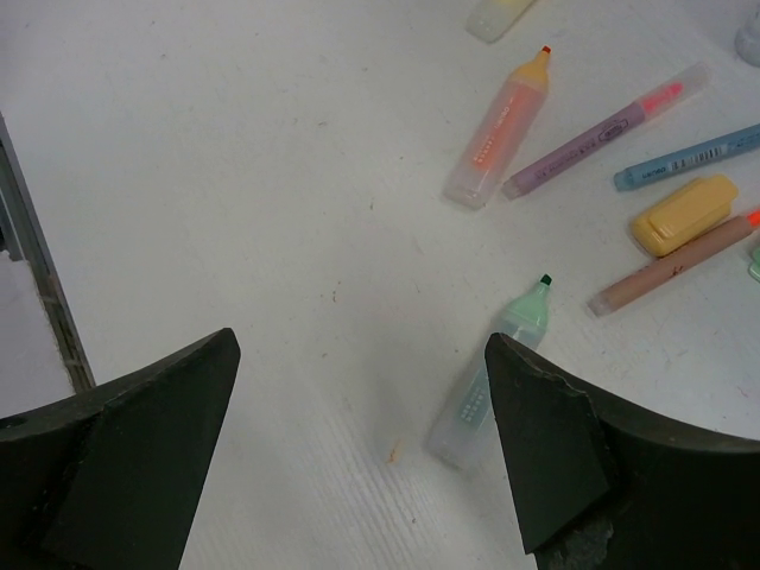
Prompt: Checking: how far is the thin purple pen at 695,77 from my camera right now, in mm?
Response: 245 millimeters

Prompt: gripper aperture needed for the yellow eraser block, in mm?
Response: 22 millimeters

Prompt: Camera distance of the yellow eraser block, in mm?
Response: 218 millimeters

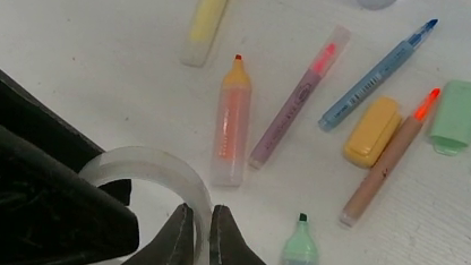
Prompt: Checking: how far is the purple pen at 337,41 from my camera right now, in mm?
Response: 321 millimeters

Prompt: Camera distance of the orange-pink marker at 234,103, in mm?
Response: 331 millimeters

